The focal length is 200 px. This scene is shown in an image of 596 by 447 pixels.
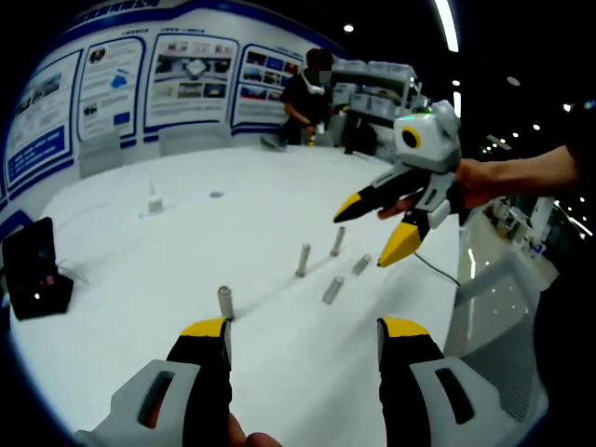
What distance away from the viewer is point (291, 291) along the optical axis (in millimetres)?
278

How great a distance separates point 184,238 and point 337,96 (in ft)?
9.587

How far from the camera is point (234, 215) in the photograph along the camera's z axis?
0.419 metres

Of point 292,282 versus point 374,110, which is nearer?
point 292,282

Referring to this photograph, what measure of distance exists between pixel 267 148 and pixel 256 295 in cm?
105.7

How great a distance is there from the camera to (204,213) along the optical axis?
1.331 feet

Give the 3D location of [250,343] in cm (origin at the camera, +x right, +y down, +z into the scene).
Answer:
(-5.9, 13.3, 19.6)

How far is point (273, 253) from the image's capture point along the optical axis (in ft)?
1.113

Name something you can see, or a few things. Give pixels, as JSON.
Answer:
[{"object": "long ceiling light", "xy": [448, 23]}, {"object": "wall posters", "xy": [114, 88]}]

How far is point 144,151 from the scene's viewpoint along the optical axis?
1.396 meters

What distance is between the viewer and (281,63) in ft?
6.126

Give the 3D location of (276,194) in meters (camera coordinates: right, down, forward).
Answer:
(-0.071, -0.098, 0.555)

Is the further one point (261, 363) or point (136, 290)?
point (136, 290)

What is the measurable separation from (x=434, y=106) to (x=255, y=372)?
35.8 centimetres

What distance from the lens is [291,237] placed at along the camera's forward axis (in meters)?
0.390

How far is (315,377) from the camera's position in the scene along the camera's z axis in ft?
0.565

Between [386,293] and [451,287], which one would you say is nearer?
[386,293]

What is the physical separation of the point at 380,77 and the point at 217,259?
266.7cm
